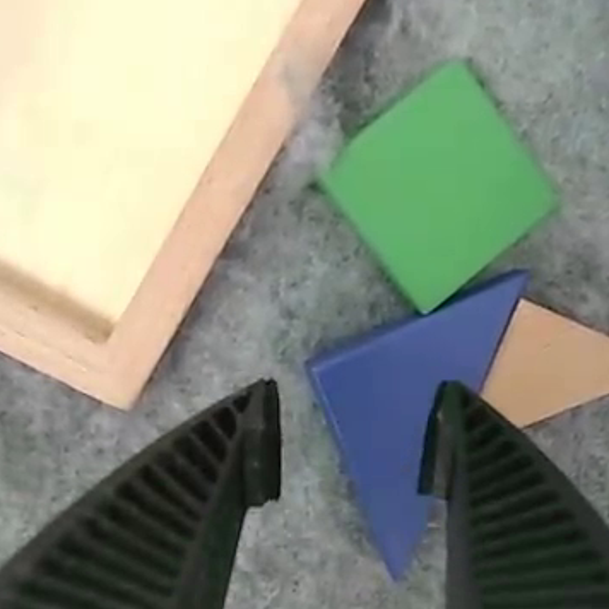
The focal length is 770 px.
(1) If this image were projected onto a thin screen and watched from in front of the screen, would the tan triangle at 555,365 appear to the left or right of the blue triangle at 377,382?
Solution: right
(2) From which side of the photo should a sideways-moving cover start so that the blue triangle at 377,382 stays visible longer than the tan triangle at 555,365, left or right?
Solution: right
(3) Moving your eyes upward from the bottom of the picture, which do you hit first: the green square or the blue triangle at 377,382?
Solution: the blue triangle
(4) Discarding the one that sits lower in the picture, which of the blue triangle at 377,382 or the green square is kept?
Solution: the green square
